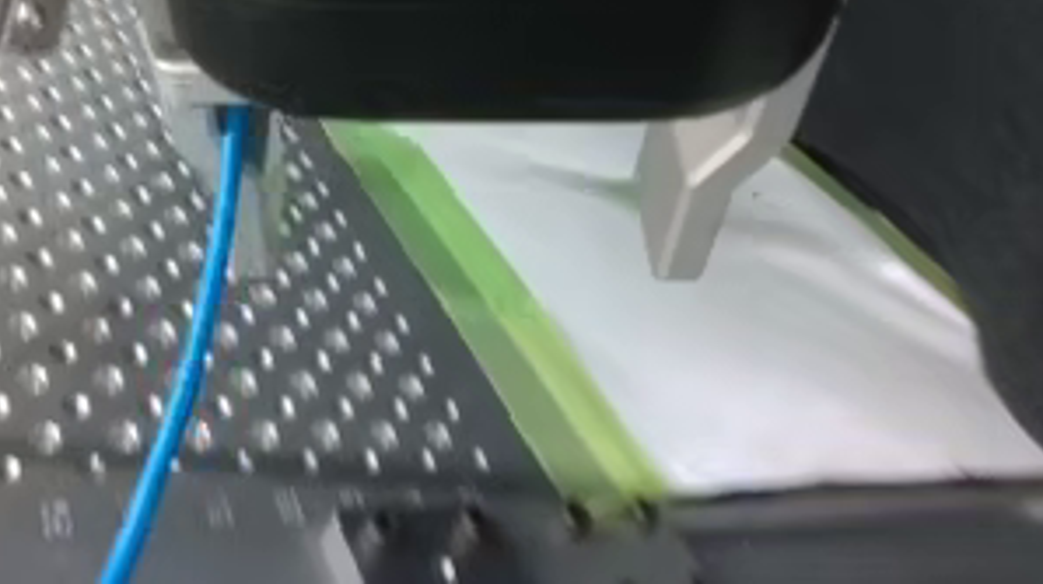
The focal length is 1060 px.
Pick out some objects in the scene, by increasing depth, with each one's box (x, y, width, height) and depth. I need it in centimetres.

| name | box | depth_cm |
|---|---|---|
| green tape | [326, 122, 339, 396] | 35.1 |
| green tape | [780, 147, 186, 164] | 72.8 |

